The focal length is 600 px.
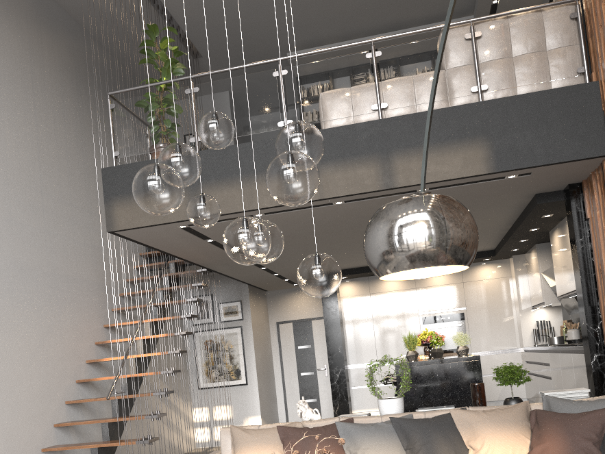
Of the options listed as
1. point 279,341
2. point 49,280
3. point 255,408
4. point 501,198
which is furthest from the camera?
point 279,341

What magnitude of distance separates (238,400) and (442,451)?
628 centimetres

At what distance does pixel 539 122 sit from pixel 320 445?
3106 millimetres

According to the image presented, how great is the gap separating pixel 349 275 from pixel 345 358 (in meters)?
1.34

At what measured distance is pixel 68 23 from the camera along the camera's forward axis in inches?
319

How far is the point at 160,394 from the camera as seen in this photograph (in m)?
6.17

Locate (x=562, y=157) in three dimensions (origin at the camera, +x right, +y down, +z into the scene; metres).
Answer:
(2.07, -0.54, 4.93)

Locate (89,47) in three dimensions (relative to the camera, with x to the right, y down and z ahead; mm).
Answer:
(-2853, -2361, 8553)

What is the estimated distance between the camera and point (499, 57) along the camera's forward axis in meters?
5.28

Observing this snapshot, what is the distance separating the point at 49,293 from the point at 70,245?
78 cm

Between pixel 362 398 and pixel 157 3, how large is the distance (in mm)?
6322

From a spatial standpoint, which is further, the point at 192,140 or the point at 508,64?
the point at 192,140

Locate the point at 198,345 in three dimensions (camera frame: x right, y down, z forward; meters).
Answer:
(-1.76, 1.99, 9.96)

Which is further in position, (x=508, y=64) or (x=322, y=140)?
(x=508, y=64)

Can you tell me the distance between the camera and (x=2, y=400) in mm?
5428

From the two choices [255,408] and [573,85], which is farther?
[255,408]

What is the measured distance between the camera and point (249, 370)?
31.9 ft

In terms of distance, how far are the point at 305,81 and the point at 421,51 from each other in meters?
1.01

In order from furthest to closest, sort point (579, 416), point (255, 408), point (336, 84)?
point (255, 408), point (336, 84), point (579, 416)

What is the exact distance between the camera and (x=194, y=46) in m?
9.23

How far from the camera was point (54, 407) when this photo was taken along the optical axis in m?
6.16

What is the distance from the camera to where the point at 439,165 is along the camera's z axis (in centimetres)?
511

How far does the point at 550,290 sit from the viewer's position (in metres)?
8.11
